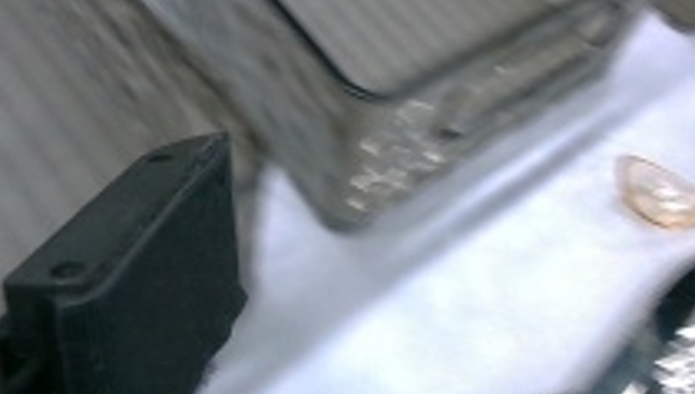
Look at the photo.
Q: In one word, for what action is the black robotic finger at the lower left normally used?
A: Grasping
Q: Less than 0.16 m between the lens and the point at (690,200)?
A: no
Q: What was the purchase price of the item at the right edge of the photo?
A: The price cannot be determined from the photo.
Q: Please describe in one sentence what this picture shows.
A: The picture is a blurry close-up of a grey object with a raised rim and a ridged inner panel, resting on a white surface, with a dark gripper part in the foreground.
